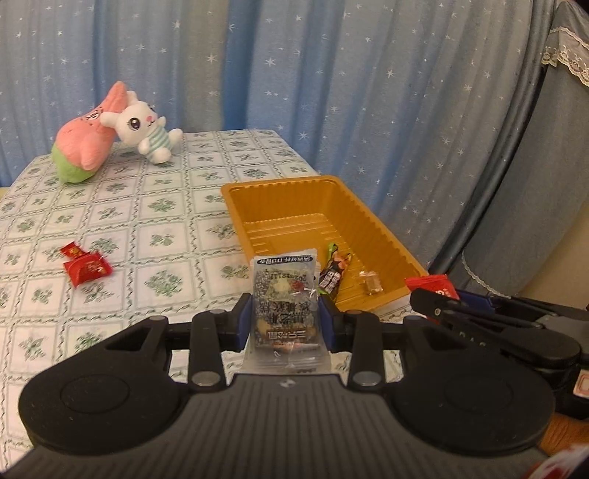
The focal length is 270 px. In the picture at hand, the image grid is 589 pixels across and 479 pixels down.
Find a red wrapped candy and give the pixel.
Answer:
(86, 265)

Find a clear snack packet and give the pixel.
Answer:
(283, 297)

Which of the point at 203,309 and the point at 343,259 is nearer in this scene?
the point at 203,309

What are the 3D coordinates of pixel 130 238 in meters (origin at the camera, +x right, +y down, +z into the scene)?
(-0.245, 0.009, 0.383)

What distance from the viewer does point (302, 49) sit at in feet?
2.248

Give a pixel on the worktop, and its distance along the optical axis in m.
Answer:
(165,207), 0.448 m

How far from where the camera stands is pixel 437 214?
3.743 ft

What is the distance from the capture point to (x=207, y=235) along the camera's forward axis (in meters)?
0.417

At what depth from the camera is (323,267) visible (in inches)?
15.76

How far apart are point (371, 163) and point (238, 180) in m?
0.574

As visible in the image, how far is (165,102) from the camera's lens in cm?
74.6

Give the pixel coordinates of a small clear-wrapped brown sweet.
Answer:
[371, 283]

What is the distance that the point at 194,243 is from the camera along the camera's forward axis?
398mm

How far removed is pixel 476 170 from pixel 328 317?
1.179m

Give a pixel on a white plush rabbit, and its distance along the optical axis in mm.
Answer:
(145, 126), 504 mm

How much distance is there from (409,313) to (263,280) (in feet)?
0.939

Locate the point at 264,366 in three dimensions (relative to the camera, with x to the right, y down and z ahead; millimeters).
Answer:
(-11, 64, 121)

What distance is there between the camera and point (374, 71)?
74.2cm

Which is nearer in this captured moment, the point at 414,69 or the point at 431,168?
the point at 414,69

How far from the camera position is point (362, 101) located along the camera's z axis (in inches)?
32.25

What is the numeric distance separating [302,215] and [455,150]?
0.888 metres

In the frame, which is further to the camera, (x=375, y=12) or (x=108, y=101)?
(x=375, y=12)
